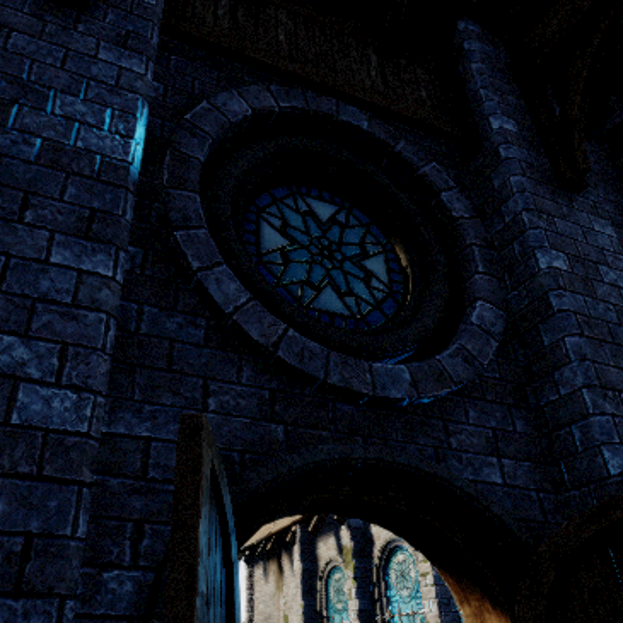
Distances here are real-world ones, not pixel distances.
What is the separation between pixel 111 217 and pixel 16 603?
1.68 metres

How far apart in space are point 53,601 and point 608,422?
3156 mm

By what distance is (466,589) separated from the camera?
10.3 feet

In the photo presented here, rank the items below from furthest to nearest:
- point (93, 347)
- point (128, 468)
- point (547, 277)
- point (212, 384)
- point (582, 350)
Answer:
point (547, 277) → point (582, 350) → point (212, 384) → point (128, 468) → point (93, 347)

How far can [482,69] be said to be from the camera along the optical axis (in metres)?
5.40

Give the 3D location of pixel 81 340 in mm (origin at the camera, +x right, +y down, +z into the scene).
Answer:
(-951, 122, 2139)

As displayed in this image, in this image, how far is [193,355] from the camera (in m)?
2.80

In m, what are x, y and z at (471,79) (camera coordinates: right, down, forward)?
(1.42, -2.10, 5.40)

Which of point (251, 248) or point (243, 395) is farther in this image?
point (251, 248)

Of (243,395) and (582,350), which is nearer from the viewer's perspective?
(243,395)

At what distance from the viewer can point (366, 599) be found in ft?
43.1

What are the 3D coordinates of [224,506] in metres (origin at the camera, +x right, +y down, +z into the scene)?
(-0.35, 0.77, 2.07)

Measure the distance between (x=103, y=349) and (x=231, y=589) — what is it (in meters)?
1.11

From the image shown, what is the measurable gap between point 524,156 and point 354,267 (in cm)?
186

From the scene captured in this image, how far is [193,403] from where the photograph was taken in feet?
8.70

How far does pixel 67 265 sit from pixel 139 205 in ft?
3.20

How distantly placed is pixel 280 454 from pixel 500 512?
1295 mm

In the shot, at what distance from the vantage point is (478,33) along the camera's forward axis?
5.83 m

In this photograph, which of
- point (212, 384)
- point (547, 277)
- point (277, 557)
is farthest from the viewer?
point (277, 557)

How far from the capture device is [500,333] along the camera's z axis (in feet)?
12.7

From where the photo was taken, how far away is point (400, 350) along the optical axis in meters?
3.55

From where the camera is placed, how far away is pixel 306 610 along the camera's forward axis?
1524 centimetres
